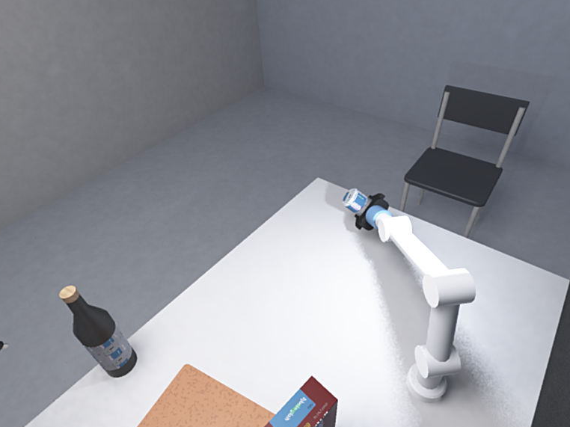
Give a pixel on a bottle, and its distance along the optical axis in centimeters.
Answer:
(99, 335), 77.5 centimeters

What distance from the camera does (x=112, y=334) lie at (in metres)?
0.807

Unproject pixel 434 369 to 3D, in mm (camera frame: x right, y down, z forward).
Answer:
(301, 315, 716)

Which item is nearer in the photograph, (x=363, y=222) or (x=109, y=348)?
(x=109, y=348)

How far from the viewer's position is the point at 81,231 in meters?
2.514

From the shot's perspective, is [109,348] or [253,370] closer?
[109,348]

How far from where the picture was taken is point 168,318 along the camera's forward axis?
100.4 cm

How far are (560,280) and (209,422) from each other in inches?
40.57

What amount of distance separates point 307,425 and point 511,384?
578 mm

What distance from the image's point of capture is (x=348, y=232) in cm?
121.6

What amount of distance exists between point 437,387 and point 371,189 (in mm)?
2003

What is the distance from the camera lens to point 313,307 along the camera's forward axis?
100.5cm

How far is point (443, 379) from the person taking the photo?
2.641ft

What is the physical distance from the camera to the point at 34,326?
1960mm

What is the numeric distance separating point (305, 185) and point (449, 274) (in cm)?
215.6

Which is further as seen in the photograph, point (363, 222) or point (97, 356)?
point (363, 222)

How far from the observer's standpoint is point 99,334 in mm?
774

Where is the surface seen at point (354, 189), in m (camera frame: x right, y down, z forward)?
(0.227, -0.078, 1.157)
